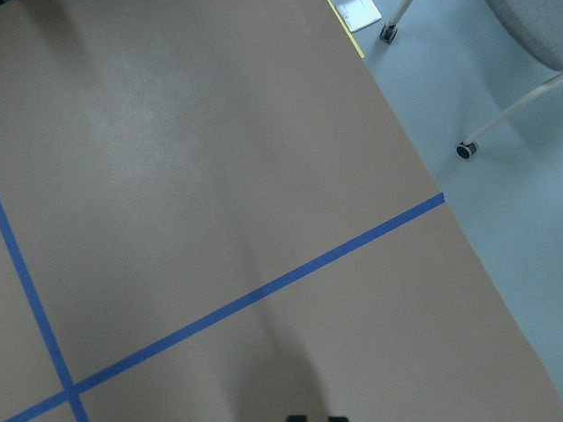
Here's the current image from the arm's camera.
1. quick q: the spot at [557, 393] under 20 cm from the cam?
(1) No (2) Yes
(1) No
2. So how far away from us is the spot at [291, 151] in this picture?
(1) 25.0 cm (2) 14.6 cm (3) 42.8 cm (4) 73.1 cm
(3) 42.8 cm
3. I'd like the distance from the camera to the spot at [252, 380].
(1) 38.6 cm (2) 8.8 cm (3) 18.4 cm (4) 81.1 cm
(1) 38.6 cm
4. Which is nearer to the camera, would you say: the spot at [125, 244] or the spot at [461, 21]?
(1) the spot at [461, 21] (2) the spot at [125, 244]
(2) the spot at [125, 244]
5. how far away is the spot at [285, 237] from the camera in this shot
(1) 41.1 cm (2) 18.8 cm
(1) 41.1 cm
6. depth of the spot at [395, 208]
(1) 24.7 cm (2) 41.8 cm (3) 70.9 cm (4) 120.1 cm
(2) 41.8 cm
